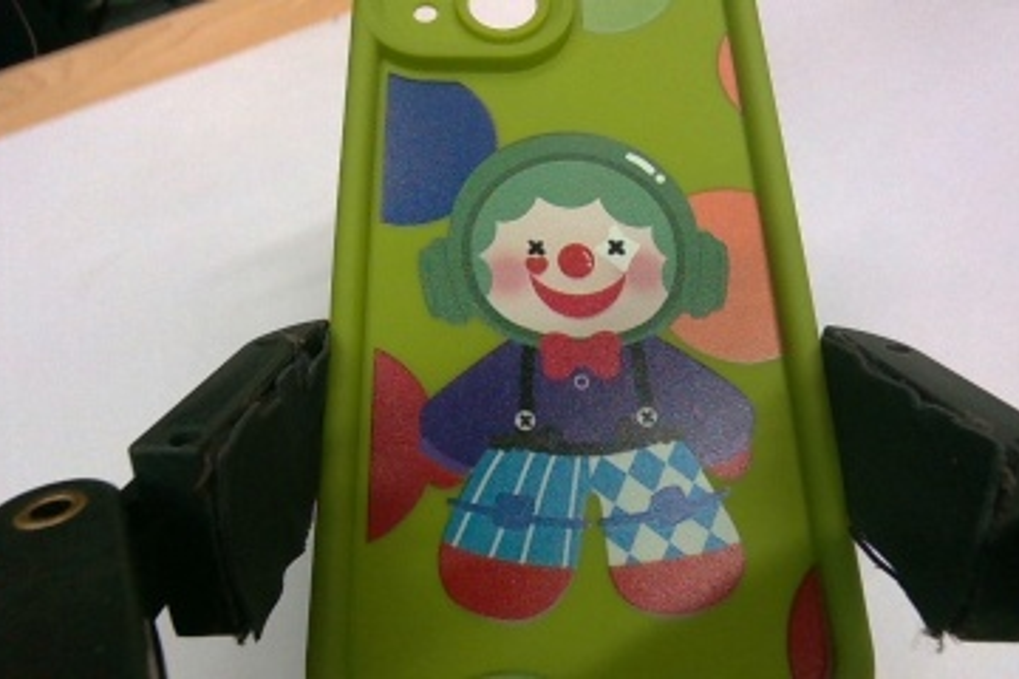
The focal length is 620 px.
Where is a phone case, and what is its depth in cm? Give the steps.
Pixel: (581, 352)
Opposite edges: (332, 339), (816, 339)
Size in pixels = 816 - 332 = 484 px
Actual size ≈ 6.8 cm
Depth = focal length * actual size / size in pixels = 620 * 6.8 / 484 = 8.7 cm
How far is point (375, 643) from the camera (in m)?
0.073
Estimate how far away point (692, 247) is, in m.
0.090
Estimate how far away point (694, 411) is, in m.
0.083
